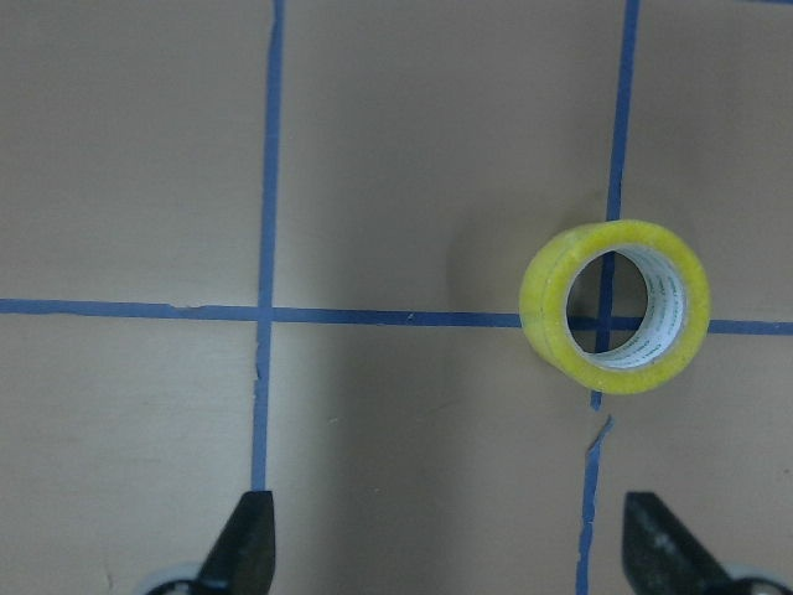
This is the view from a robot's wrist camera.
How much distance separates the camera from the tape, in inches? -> 14.8 in
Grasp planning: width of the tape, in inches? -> 4.7 in
